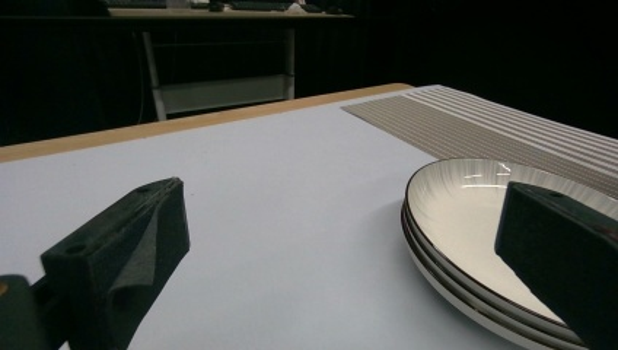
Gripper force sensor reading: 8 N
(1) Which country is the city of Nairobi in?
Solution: Nairobi is in Kenya.
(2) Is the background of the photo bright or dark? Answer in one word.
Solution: Dark
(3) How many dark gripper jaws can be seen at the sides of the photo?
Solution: Two
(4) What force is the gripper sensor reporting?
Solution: 8 N
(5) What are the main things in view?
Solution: Stacked plates, a striped mat, tables, gripper fingers
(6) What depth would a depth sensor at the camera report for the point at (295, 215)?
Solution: 29.0cm.
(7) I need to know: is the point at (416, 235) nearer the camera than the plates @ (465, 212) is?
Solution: Yes.
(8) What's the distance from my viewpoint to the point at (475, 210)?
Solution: 28.7cm.
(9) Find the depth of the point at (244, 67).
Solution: 175.3cm.
